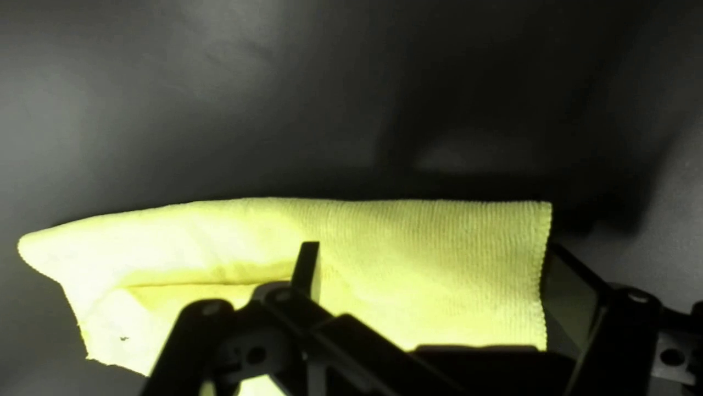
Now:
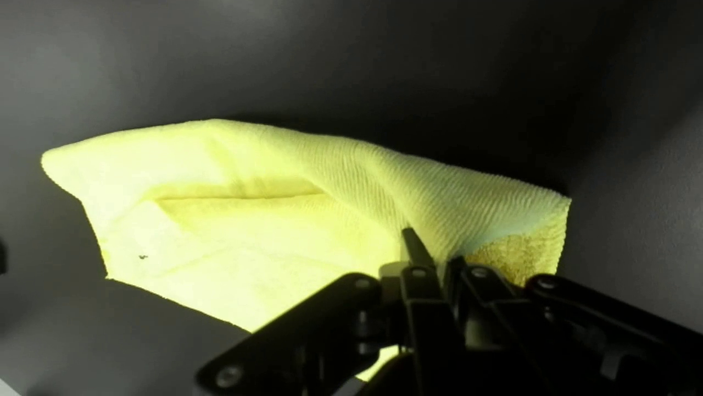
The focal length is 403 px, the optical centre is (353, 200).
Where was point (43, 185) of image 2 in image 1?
[19, 267]
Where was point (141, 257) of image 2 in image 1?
[123, 339]
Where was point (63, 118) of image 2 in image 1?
[40, 203]
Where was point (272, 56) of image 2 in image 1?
[247, 145]
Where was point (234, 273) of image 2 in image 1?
hidden
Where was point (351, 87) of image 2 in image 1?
[326, 173]
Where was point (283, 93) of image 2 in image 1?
[260, 179]
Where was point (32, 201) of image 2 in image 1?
[8, 282]
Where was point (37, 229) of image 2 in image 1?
[14, 310]
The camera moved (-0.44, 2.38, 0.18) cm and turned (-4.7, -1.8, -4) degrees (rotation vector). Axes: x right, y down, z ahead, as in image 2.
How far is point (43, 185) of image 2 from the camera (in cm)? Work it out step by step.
Match in image 1: (19, 267)
Lens distortion: small
With the camera's turn undone = (19, 267) rotated by (4.7, 1.8, 4) degrees = (40, 210)
Parallax in y = 210 − 185 = 25 px
Pixels from centre = 210 − 200 = 10 px
Depth = (focal length × move down − pixels from centre × move ahead) / parallax = (403 × 2.38 − 10 × 0.18) / 25 = (959.14 − 1.8) / 25 = 957.34 / 25 = 38.3 cm
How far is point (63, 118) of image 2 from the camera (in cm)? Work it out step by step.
Match in image 1: (40, 203)
Lens distortion: small
With the camera's turn undone = (40, 203) rotated by (4.7, 1.8, 4) degrees = (60, 149)
Parallax in y = 149 − 118 = 31 px
Pixels from centre = 149 − 200 = -51 px
Depth = (focal length × move down − pixels from centre × move ahead) / parallax = (403 × 2.38 − (-51) × 0.18) / 31 = (959.14 − (-9.18)) / 31 = 968.32 / 31 = 31.2 cm
